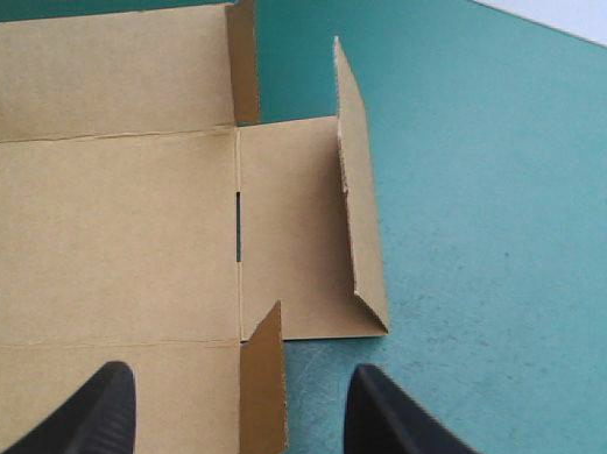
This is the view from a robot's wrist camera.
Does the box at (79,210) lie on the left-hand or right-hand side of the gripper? Left
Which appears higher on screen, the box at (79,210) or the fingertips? The box at (79,210)
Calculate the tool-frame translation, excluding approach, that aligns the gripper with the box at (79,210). Left 127 mm, down 61 mm
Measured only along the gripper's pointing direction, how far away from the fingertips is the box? About 349 mm
